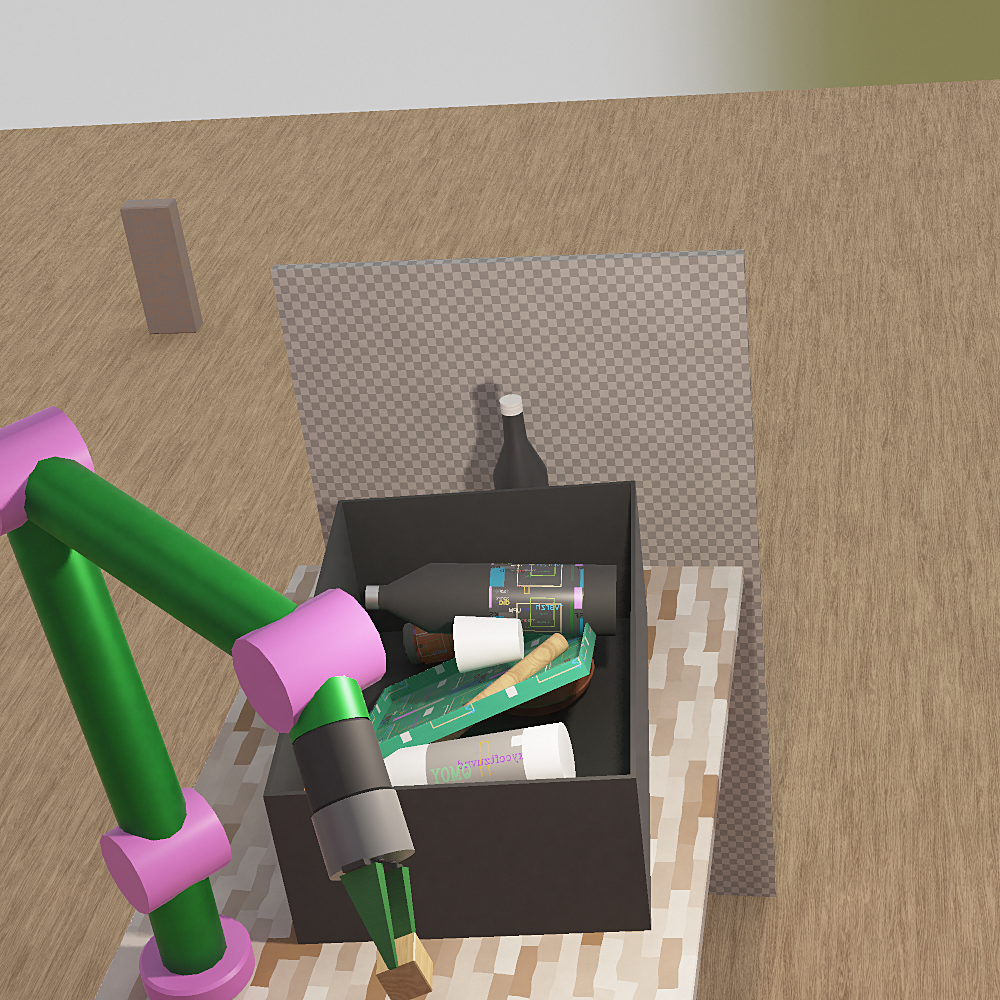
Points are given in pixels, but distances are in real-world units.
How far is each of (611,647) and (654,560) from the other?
37.2cm

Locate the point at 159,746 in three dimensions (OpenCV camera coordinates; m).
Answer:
(-0.354, 0.256, 1.927)

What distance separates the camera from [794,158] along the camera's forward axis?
598.0 centimetres

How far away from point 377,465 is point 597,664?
55.9 centimetres

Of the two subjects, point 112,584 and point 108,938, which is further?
point 112,584

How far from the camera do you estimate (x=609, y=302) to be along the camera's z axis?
2.630 metres

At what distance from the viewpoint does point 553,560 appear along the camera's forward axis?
8.260 ft

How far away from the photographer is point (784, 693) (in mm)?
3652

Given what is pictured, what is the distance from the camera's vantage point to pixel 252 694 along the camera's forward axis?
5.525ft

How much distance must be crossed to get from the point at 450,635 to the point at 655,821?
415 millimetres

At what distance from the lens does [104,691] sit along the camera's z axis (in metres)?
1.872

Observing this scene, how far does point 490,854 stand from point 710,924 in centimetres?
123.8

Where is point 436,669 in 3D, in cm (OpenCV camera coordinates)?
(-8.4, 22.3, 244.1)

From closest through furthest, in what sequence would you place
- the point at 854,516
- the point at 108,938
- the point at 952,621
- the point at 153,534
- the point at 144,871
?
the point at 153,534, the point at 144,871, the point at 108,938, the point at 952,621, the point at 854,516

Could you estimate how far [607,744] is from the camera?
2334 millimetres

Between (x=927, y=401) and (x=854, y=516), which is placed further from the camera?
(x=927, y=401)

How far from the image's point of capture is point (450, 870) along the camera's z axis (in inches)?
79.79
